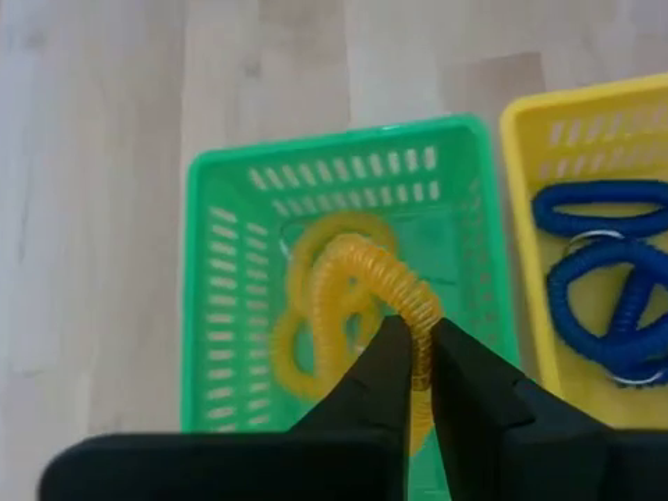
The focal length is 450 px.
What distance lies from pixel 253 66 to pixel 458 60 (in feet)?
0.357

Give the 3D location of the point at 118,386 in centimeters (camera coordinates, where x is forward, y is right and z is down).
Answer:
(23.2, -10.6, 6.8)

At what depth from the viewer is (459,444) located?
7.4cm

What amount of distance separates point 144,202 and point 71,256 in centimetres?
5.0

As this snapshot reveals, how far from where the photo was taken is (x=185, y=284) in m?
0.169

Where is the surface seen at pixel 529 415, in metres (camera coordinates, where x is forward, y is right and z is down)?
(0.059, 0.027, 0.023)

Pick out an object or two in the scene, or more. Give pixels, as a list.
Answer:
- keychain [368, 284]

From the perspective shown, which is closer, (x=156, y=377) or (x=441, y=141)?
(x=441, y=141)

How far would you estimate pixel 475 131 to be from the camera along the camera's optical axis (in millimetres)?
149

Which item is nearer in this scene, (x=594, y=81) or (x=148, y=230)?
(x=594, y=81)

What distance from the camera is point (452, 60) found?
0.219 meters

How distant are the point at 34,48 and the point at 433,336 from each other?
1.045 ft

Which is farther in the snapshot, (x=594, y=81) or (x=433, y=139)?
(x=594, y=81)

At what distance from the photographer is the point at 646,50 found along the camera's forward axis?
7.67 inches

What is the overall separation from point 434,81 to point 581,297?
123 millimetres

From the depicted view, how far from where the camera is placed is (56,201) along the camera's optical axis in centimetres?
26.5

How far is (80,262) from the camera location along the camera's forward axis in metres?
0.253

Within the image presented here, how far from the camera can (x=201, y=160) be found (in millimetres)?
177
